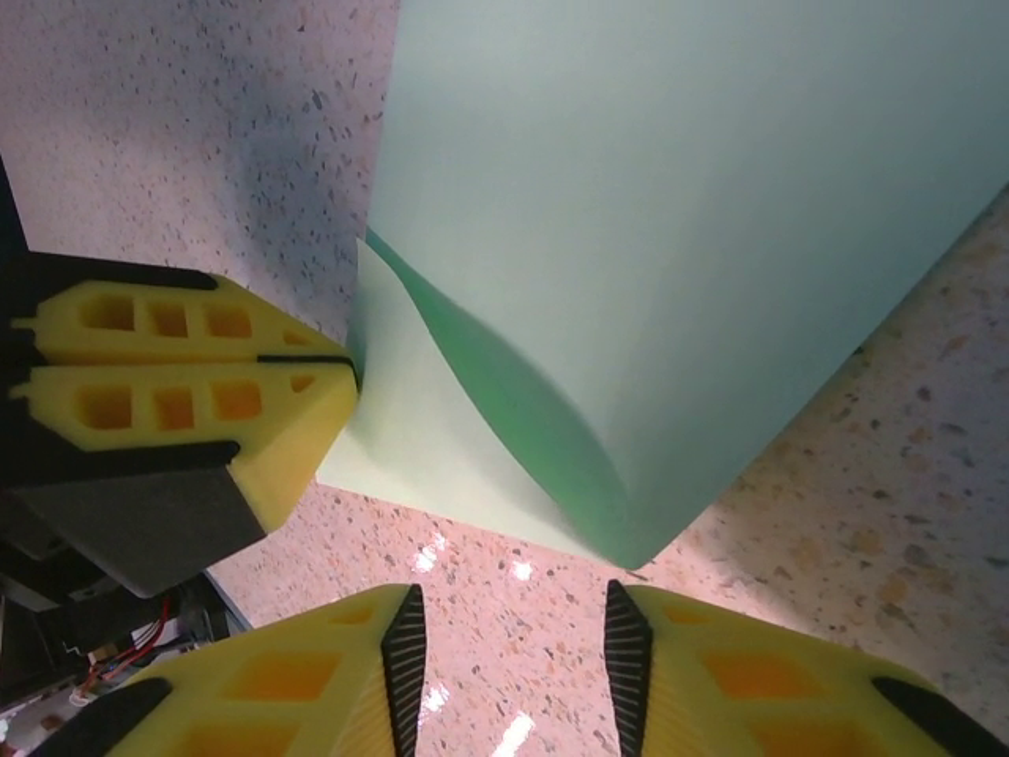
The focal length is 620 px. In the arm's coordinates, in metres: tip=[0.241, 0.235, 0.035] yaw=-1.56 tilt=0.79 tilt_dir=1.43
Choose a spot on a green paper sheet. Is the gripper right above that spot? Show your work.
Green paper sheet: at (650, 212)
Spot straight below the gripper: (615, 544)
Error right in the image: about 0.002 m
Error up in the image: about 0.057 m
Image right, in the arm's axes = (cos(yaw), sin(yaw)) = (cos(-1.56), sin(-1.56)) = (0.011, -1.000)
Image up, in the arm's axes = (-sin(yaw), cos(yaw)) = (1.000, 0.011)
Move = error right * image right + error up * image up = 0.002 * (0.011, -1.000) + 0.057 * (1.000, 0.011) = (0.057, -0.001) m
Target = tip + move = (0.241, 0.235) + (0.057, -0.001) = (0.298, 0.234) m
Distance to move = sqrt(0.057^2 + (-0.001)^2) = 0.057 m
Lined up (within 0.02 m)? 0.057 >= 0.02, so no
